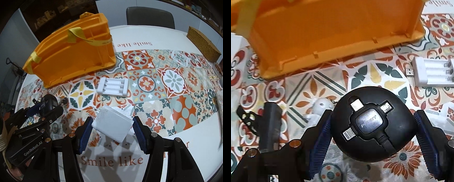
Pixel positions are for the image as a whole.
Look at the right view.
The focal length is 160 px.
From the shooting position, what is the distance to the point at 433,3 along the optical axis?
306 mm

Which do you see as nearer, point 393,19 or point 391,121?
point 391,121

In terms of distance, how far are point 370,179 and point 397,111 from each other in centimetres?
11.8

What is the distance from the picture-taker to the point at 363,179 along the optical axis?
17.1 cm

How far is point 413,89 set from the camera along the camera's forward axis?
215mm

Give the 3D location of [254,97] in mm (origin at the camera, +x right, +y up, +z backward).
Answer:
(-147, -14, -233)

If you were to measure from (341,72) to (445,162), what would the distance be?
0.194 m

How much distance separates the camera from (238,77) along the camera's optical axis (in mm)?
255

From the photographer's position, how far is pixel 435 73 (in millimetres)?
213

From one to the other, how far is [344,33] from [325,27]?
0.032 metres

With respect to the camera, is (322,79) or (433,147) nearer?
(433,147)

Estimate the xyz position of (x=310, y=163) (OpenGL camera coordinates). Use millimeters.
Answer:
(-17, -36, -74)

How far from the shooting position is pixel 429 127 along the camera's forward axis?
8.6 cm

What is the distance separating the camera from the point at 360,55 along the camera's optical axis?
0.249 meters

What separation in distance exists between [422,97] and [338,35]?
150 mm

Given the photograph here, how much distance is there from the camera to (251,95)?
0.235 meters

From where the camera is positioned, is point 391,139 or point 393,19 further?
point 393,19
